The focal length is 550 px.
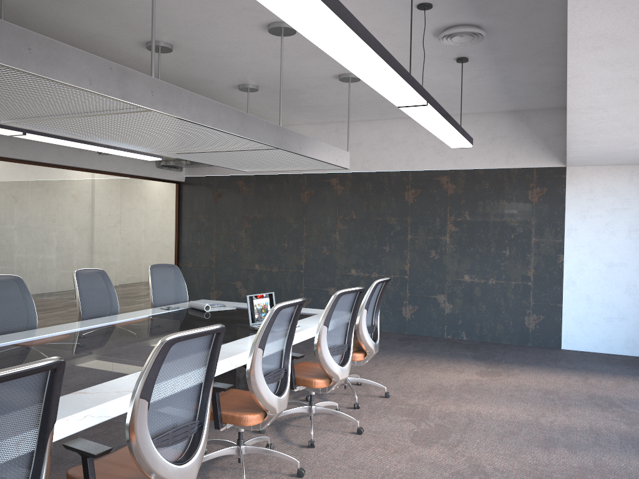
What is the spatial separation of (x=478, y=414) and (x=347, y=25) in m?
3.73

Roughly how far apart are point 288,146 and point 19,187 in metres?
4.42

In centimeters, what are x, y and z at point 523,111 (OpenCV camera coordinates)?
(291, -183, 789)

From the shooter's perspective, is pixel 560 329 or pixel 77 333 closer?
pixel 77 333

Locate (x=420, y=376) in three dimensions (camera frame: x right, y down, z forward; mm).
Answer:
(1112, 1511, 6105)

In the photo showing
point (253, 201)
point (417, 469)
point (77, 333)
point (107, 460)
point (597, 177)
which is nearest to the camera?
point (107, 460)

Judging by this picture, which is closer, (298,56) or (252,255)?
(298,56)

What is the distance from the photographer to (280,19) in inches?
183

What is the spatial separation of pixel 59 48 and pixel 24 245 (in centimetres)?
555

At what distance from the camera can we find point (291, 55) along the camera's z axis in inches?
220

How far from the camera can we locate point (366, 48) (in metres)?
2.59

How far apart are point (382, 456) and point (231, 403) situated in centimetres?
116

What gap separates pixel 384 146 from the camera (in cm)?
874

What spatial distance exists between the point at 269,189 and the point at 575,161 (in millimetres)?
4847

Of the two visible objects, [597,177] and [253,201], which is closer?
[597,177]

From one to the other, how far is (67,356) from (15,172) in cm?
471

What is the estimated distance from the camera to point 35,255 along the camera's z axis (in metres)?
7.59

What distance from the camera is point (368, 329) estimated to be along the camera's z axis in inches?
202

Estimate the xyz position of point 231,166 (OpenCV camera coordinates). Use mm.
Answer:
(-1036, -853, 6492)

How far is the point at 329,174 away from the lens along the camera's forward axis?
9125 millimetres

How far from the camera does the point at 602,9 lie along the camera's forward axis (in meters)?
2.31

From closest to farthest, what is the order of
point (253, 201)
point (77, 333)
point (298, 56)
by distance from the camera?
1. point (77, 333)
2. point (298, 56)
3. point (253, 201)

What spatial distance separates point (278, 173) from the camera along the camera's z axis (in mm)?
9514
